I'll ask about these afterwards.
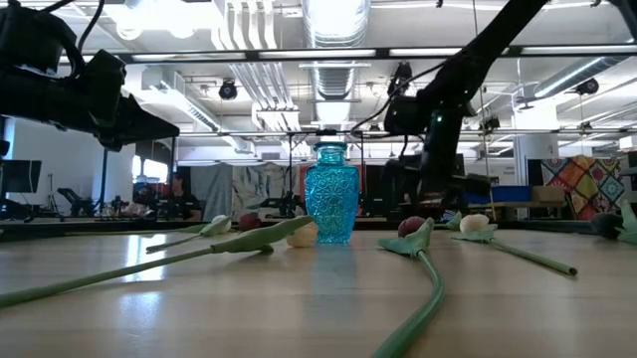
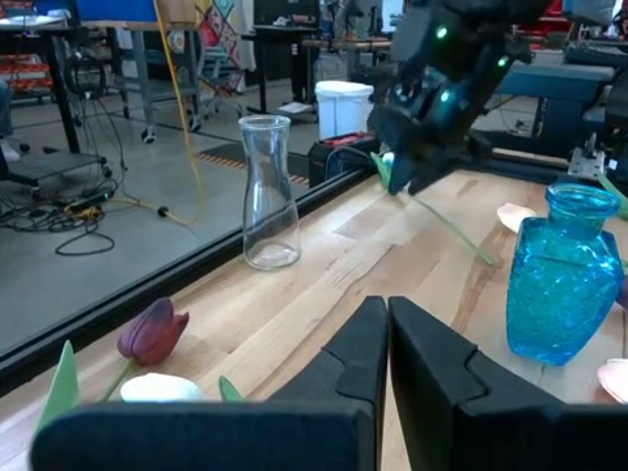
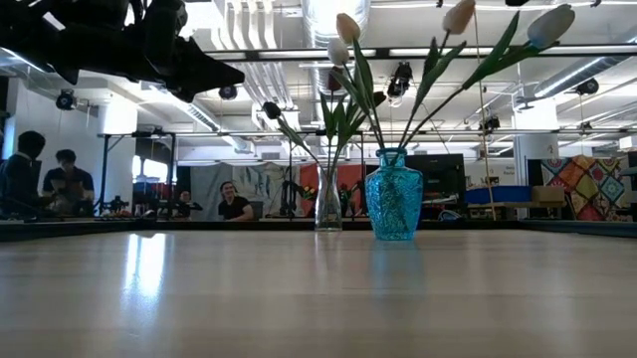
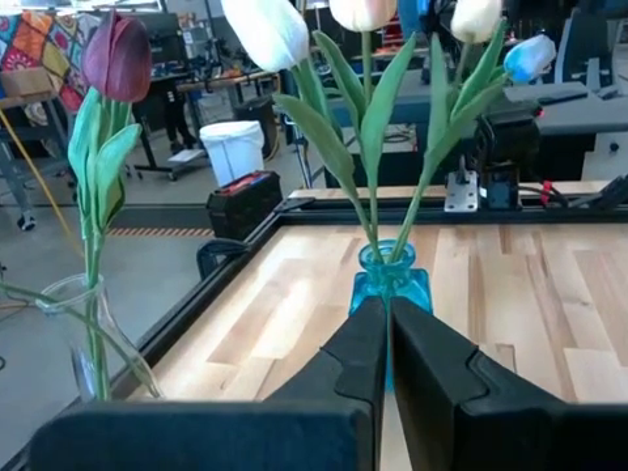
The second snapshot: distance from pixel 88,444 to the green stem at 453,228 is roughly 51.0 cm
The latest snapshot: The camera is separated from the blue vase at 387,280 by 32.6 cm.
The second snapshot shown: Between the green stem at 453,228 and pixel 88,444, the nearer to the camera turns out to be pixel 88,444.
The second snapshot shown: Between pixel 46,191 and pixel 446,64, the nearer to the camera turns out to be pixel 446,64.
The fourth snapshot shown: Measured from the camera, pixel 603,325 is 39.3 cm away.
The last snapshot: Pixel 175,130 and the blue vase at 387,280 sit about 478.8 cm from each other.
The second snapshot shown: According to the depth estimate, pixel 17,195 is 284.2 cm from the camera.
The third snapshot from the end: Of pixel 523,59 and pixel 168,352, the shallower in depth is pixel 168,352.
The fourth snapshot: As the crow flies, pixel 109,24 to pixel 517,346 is 40.4 cm.
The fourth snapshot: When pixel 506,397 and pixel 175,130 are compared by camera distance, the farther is pixel 175,130.
